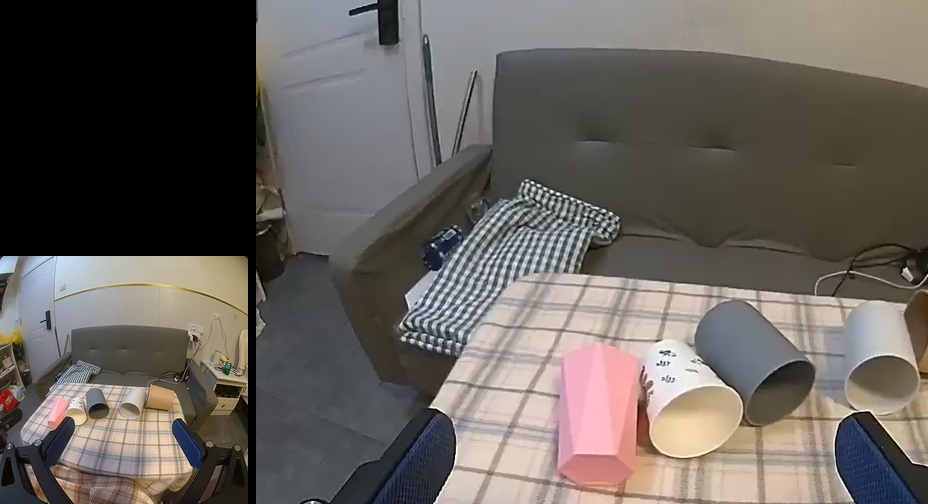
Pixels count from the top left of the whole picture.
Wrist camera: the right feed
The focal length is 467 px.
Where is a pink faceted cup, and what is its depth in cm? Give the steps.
Location: (597, 420)
Edges: (558, 412), (637, 416)
Size in the image = √((637 − 558)² + (416 − 412)²) = 79 px
Actual size ≈ 5.7 cm
Distance from the camera = focal length × actual size / size in the image = 467 × 5.7 / 79 = 33.7 cm
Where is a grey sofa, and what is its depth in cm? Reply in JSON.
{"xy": [707, 173], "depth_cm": 105.7}
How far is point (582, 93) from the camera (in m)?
1.045
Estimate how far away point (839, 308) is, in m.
0.534
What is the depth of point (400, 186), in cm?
139.9
